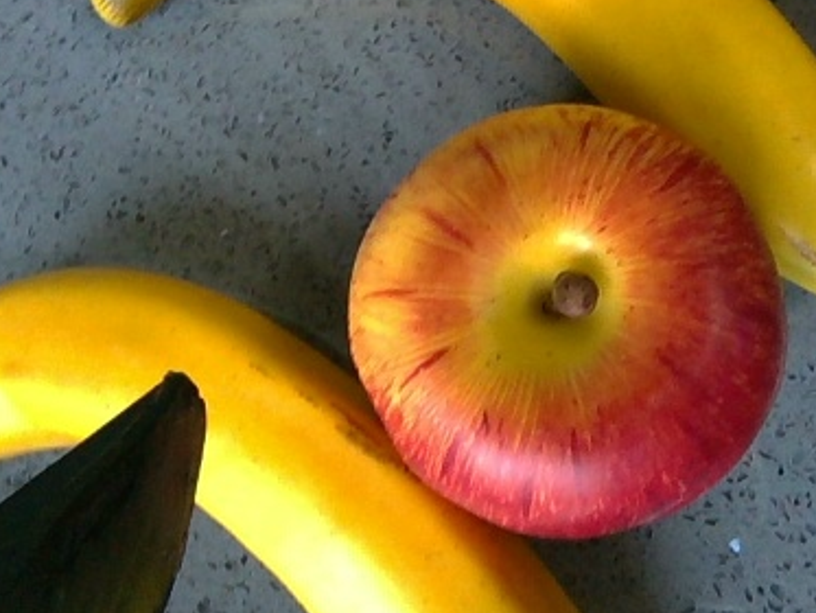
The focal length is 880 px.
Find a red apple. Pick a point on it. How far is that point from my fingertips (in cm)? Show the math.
Where the fingertips would meet: pixel (544, 407), depth ≈ 10.2 cm
Red apple: pixel (569, 318), depth ≈ 13.6 cm
Ahead = object depth - fingertip depth = 13.6 - 10.2 = 3.4 cm
Right of the fingertips ≈ 0.7 cm
Down from the fingertips ≈ -0.7 cm
Distance = √(ahead² + right² + down²) = √(3.4² + 0.7² + (-0.7)²) = 3.5 cm
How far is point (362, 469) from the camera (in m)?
0.157
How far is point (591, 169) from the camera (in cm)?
13.8
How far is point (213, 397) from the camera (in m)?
0.162
